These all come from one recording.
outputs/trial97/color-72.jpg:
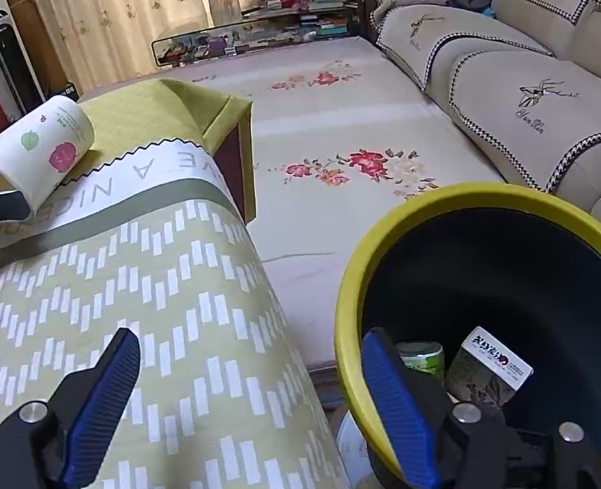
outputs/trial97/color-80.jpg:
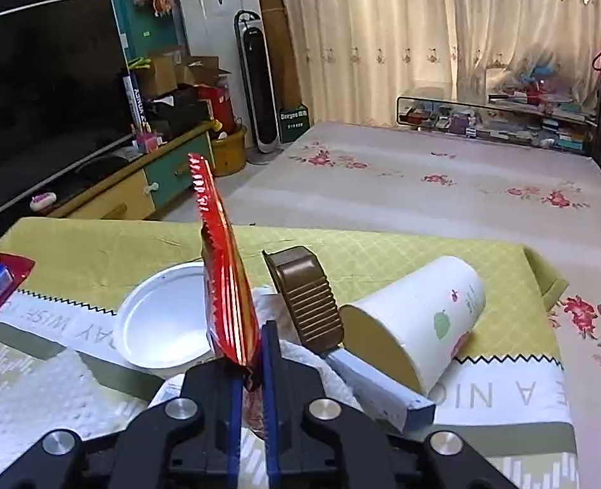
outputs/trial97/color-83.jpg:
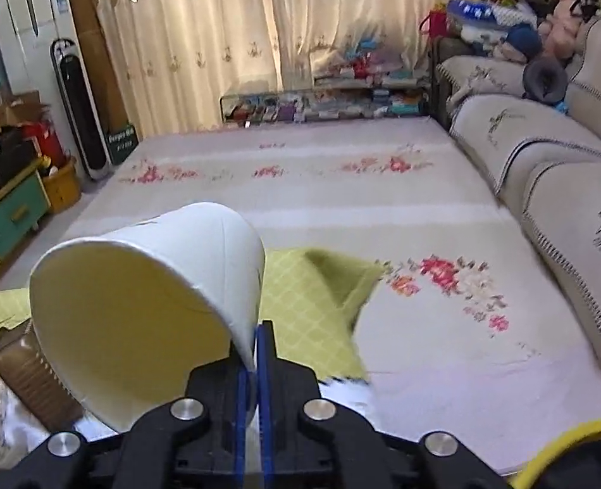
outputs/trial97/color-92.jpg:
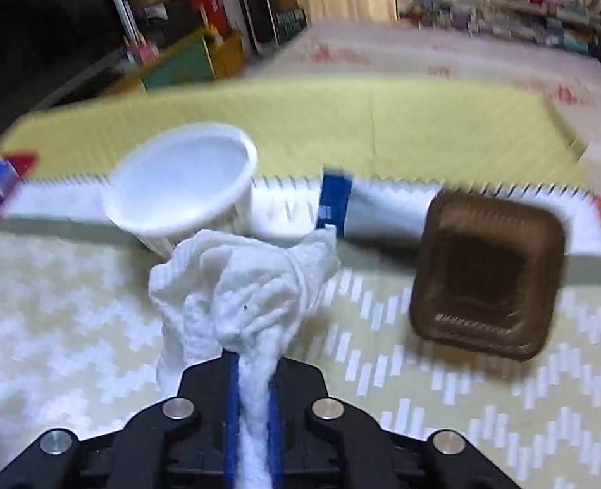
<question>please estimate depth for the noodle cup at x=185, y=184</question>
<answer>9.6 inches</answer>
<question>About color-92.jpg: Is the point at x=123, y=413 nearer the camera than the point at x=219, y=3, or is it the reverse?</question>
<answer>the point at x=123, y=413</answer>
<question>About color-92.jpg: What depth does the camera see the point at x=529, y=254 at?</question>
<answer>5.8 inches</answer>
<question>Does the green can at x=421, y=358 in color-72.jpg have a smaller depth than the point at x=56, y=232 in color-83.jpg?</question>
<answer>yes</answer>
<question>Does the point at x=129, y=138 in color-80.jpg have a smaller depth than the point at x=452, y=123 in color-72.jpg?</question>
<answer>no</answer>
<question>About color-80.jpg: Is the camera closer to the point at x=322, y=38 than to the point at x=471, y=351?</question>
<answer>no</answer>
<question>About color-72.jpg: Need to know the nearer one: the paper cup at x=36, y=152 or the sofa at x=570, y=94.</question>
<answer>the paper cup</answer>
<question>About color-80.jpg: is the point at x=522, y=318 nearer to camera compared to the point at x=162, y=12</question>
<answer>yes</answer>
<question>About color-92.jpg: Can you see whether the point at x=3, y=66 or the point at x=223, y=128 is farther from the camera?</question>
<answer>the point at x=3, y=66</answer>
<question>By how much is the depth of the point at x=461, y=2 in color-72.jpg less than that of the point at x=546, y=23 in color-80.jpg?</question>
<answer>12.8 inches</answer>
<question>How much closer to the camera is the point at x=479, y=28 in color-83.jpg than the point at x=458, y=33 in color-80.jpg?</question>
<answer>20.9 inches</answer>
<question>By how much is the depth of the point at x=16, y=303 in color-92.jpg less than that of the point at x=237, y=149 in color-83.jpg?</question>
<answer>70.1 inches</answer>
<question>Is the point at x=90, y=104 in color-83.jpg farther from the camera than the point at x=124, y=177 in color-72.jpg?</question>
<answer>yes</answer>
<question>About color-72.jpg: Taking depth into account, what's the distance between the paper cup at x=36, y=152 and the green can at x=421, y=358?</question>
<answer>13.4 inches</answer>
